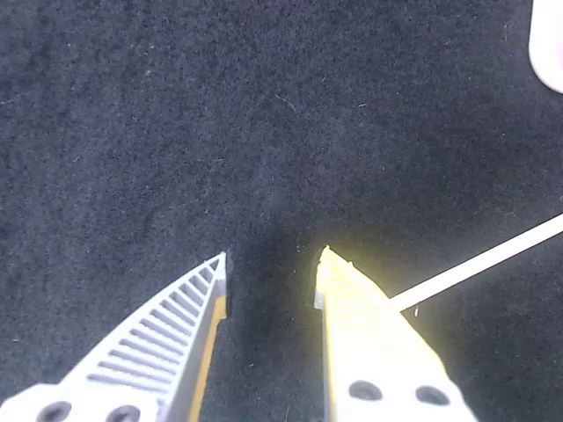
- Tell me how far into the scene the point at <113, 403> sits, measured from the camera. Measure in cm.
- 7.4 centimeters.
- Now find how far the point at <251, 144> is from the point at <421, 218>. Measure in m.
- 0.073 meters.
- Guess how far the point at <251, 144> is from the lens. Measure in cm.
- 15.3 centimeters.
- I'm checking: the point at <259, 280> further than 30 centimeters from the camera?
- No.
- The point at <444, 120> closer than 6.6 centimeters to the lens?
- No.
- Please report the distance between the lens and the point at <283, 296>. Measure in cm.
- 15.0 centimeters.
